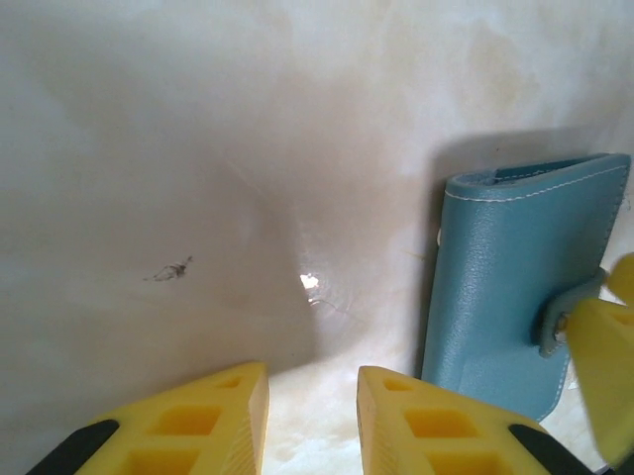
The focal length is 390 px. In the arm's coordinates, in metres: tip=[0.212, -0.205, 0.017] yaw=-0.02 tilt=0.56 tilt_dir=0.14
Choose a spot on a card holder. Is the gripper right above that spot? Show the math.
Card holder: pixel (505, 297)
Spot straight below the gripper: (300, 367)
Offset right in the image: about 0.057 m
Offset up in the image: about 0.012 m
Image right, in the arm's axes = (cos(yaw), sin(yaw)) = (cos(-0.02), sin(-0.02)) = (1.000, -0.020)
Image up, in the arm's axes = (-sin(yaw), cos(yaw)) = (0.020, 1.000)
Move = offset right * image right + offset up * image up = 0.057 * (1.000, -0.020) + 0.012 * (0.020, 1.000) = (0.057, 0.011) m
New position = tip + move = (0.212, -0.205) + (0.057, 0.011) = (0.269, -0.194) m
Length of the move = sqrt(0.057^2 + 0.011^2) = 0.058 m
Lined up (within 0.02 m)? 0.058 >= 0.02, so no
